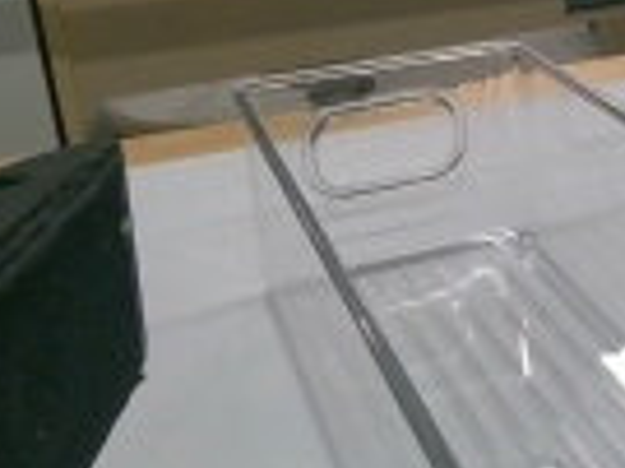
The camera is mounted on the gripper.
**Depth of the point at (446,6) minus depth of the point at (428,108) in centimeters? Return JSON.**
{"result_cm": 123.2}

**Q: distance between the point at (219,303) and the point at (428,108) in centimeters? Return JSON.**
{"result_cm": 9.7}

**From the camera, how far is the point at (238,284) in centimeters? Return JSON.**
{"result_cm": 36.7}

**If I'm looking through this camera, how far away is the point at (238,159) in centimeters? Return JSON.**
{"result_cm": 46.4}

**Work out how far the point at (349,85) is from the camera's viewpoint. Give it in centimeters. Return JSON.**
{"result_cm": 32.7}

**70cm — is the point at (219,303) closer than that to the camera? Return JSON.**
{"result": true}

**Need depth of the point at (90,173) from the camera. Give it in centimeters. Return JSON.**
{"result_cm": 9.4}

